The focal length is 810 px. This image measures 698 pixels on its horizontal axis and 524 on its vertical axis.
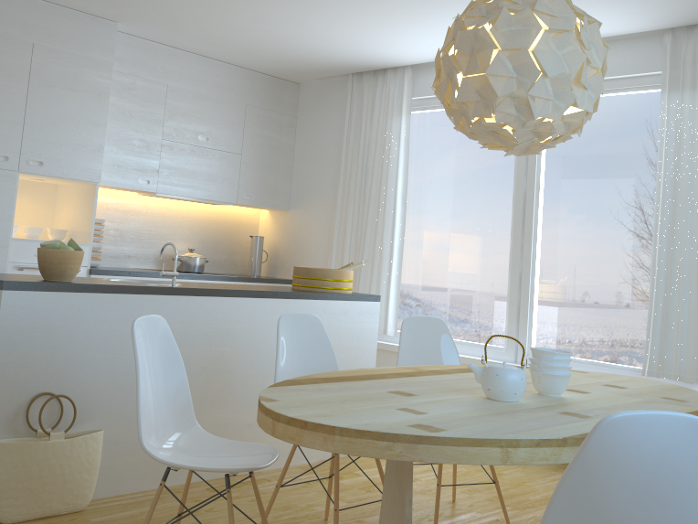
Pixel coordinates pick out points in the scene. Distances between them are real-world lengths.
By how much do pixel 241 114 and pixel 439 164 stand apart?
1754 mm

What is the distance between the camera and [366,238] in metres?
6.39

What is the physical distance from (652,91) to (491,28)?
275 cm

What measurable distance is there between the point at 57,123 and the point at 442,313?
3068 mm

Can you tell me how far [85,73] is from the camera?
17.8ft

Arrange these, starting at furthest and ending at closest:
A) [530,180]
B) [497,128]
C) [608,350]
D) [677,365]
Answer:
[530,180] → [608,350] → [677,365] → [497,128]

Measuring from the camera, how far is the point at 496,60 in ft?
9.02

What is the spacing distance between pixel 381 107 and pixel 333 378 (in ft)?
12.7

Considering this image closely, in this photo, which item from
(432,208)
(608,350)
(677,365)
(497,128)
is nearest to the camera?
(497,128)

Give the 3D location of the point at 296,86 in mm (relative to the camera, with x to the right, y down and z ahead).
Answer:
(-472, -1576, 7157)

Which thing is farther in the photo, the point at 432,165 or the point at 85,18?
the point at 432,165

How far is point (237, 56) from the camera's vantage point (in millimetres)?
6317

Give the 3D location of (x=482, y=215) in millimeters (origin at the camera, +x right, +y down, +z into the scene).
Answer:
(975, -342, 5927)

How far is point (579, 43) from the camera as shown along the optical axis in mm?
2766

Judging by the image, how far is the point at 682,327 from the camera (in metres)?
4.74

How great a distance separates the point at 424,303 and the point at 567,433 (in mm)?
3989

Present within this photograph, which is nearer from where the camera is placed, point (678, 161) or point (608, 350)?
point (678, 161)

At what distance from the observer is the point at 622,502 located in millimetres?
1640

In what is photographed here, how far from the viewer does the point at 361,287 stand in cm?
639

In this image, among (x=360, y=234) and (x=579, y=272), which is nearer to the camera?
(x=579, y=272)

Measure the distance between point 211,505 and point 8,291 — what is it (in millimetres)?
1323

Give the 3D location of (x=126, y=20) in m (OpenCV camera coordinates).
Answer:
(-1.57, -1.69, 5.51)

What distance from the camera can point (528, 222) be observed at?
222 inches
